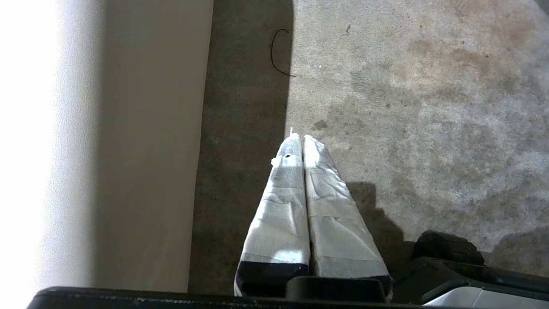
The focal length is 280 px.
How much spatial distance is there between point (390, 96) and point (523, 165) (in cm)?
31.0

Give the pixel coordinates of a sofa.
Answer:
[129,150]

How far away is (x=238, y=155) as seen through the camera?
55.9cm

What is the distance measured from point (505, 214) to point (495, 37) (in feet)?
1.179

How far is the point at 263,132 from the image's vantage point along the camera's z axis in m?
0.556

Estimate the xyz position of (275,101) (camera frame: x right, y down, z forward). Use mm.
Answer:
(1, -115, 552)

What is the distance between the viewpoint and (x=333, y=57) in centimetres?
54.7

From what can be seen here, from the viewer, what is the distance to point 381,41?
0.545 meters

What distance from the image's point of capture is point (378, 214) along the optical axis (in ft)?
1.869

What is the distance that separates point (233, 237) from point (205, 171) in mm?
148

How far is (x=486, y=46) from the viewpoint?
1.794 feet

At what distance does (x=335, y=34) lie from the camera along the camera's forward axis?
544mm

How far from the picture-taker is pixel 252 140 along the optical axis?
557 mm

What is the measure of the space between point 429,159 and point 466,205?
0.125 meters

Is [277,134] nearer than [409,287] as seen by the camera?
No

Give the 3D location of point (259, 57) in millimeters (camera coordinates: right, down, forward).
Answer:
(-29, -201, 546)

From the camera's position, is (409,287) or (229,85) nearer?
(409,287)
